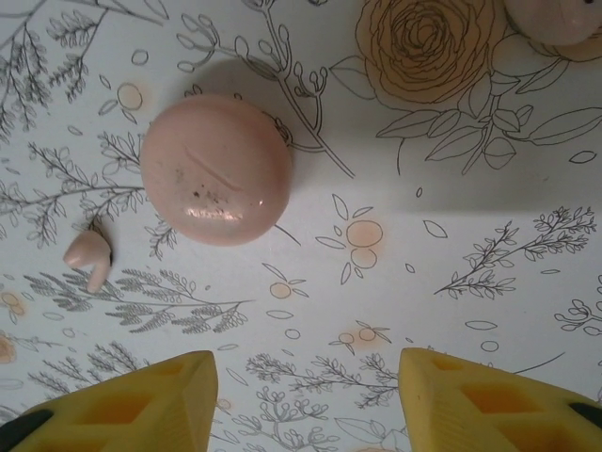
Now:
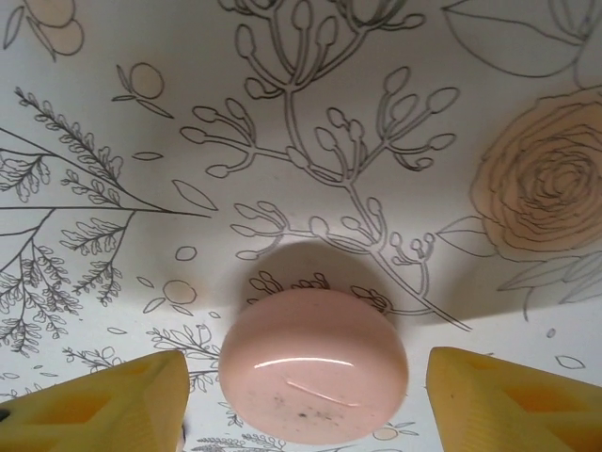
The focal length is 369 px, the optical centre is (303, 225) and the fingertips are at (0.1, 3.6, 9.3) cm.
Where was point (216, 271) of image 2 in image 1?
[161, 79]
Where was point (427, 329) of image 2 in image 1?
[319, 169]
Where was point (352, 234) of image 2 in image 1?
[265, 58]
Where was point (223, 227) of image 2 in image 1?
[171, 36]
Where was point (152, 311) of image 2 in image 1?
[106, 113]
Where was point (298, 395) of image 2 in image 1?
[195, 168]
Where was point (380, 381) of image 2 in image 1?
[259, 170]
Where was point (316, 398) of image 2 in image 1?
[208, 174]
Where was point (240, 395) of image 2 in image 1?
[150, 165]
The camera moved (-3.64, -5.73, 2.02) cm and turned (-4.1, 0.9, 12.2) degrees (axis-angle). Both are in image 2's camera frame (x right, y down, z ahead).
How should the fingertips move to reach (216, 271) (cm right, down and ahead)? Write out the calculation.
Match in image 1: (161, 79)
Lens distortion: small
With the camera's turn undone = (161, 79) rotated by (4.1, -0.9, -12.2) degrees = (119, 82)
Disparity in y = 82 - 271 = -189 px
Pixels from centre = 82 - 225 = -143 px
Depth = (focal length × move down - pixels from centre × move ahead) / disparity = (369 × (-5.73) - (-143) × 2.02) / (-189) = (-2114.37 - (-288.86)) / (-189) = -1825.51 / (-189) = 9.7 cm
Right of the camera = (x - centre x) × depth / focal length = (216 - 303) × 9.7 / 369 = -2.3 cm
Down from the camera = (y - centre y) × depth / focal length = (271 - 225) × 9.7 / 369 = 1.2 cm
Offset = (right, down, depth) - fingertips = (-2.3, 1.2, 9.7) - (0.1, 3.6, 9.3) = (-2.4, -2.4, 0.4) cm
If I closed now, would that point be between the fingertips? no
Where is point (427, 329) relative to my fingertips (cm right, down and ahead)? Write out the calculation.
Match in image 1: (319, 169)
Lens distortion: small
With the camera's turn undone = (319, 169) rotated by (4.1, -0.9, -12.2) degrees = (298, 140)
Disparity in y = 140 - 329 = -189 px
Pixels from centre = 140 - 225 = -85 px
Depth = (focal length × move down - pixels from centre × move ahead) / disparity = (369 × (-5.73) - (-85) × 2.02) / (-189) = (-2114.37 - (-171.7)) / (-189) = -1942.67 / (-189) = 10.3 cm
Right of the camera = (x - centre x) × depth / focal length = (427 - 303) × 10.3 / 369 = 3.5 cm
Down from the camera = (y - centre y) × depth / focal length = (329 - 225) × 10.3 / 369 = 2.9 cm
Offset = (right, down, depth) - fingertips = (3.5, 2.9, 10.3) - (0.1, 3.6, 9.3) = (3.4, -0.7, 1.0) cm
If I closed now, would that point be between the fingertips? maybe
